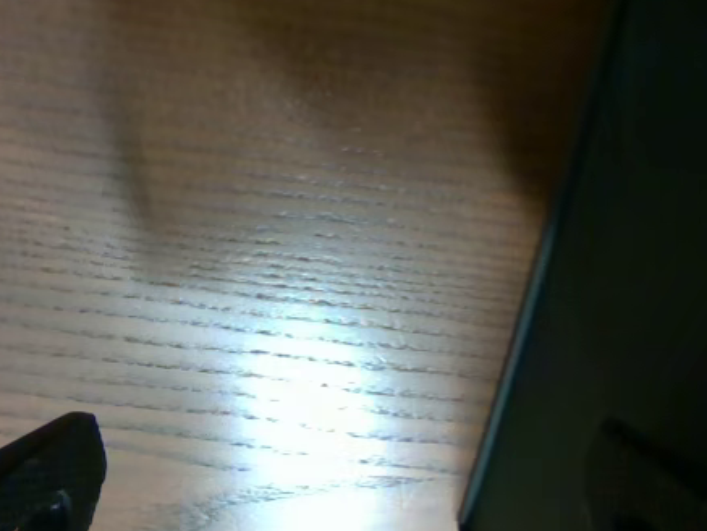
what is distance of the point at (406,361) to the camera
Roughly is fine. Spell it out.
One hundred fifty-four millimetres
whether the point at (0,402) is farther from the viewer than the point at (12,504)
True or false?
True
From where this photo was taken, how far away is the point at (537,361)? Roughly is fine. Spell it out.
One hundred forty-six millimetres
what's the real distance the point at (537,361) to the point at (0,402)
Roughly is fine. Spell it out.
One hundred fifty-one millimetres
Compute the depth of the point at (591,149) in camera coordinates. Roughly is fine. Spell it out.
One hundred thirty-one millimetres
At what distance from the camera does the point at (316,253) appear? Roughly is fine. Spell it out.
One hundred thirty-nine millimetres
